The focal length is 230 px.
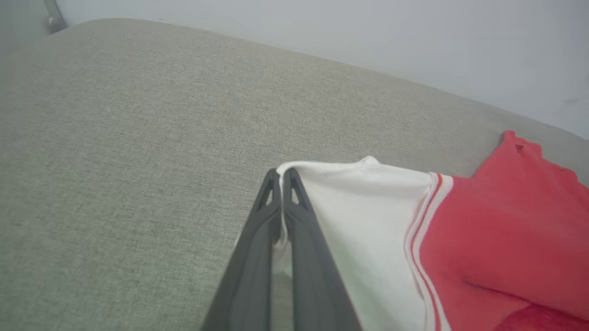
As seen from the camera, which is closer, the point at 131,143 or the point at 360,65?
the point at 131,143

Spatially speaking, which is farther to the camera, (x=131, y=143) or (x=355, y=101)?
(x=355, y=101)

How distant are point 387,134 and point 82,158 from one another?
0.285m

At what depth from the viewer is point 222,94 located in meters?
0.243

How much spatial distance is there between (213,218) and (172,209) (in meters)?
0.028

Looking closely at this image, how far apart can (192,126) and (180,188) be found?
6.5 centimetres

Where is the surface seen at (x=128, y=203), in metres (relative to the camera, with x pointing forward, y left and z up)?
(0.152, 0.113, -0.031)

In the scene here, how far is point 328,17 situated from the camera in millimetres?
494

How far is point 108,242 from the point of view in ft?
0.447

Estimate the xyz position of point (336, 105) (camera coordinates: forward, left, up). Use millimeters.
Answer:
(275, -54, 66)

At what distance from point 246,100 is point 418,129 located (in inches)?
8.32

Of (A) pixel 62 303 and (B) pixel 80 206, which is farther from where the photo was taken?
(B) pixel 80 206

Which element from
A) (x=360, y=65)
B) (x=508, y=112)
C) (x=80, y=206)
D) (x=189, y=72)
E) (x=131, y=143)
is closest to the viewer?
(x=80, y=206)

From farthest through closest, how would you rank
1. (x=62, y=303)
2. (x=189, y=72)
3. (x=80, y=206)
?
(x=189, y=72) > (x=80, y=206) > (x=62, y=303)

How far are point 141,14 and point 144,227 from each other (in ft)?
1.987

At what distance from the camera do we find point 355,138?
238 mm

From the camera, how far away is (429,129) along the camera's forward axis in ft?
0.926

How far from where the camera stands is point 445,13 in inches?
18.26

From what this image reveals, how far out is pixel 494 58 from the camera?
516 millimetres

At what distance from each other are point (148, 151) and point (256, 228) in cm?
15.3

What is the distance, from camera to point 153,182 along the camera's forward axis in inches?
6.47

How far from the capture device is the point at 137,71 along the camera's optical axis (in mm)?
246

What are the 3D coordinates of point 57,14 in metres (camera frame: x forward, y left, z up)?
(0.530, 0.602, 0.370)
